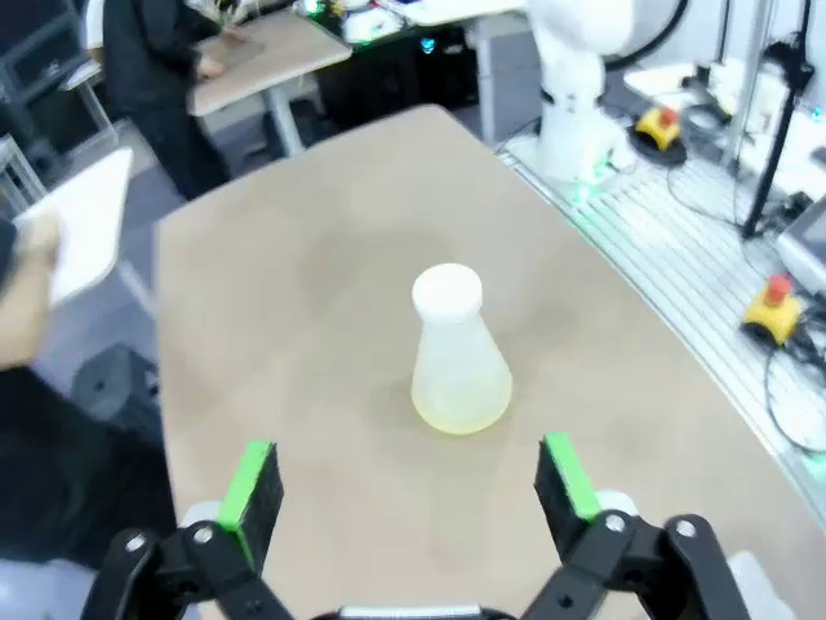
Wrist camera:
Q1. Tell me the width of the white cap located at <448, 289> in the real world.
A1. I'd estimate 2.1 inches.

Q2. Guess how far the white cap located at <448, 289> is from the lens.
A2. Depth: 13.9 inches.

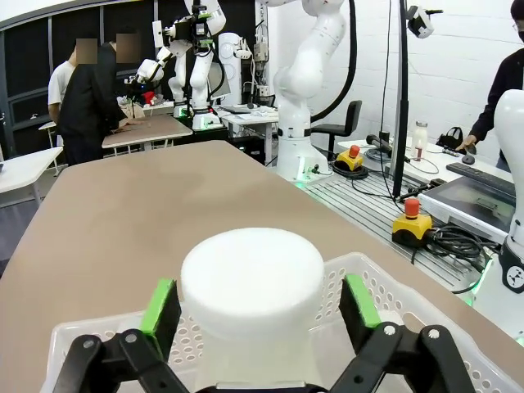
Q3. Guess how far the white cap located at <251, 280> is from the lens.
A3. Depth: 3.8 inches.

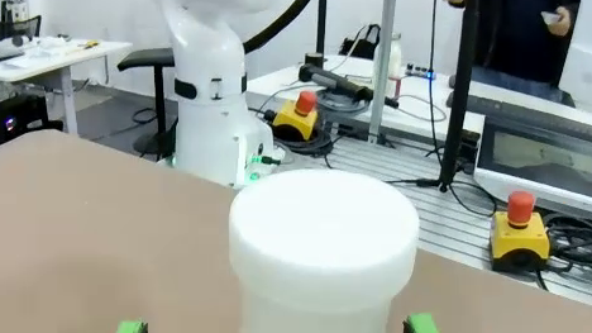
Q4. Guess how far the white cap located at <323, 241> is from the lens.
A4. Depth: 4.3 inches.

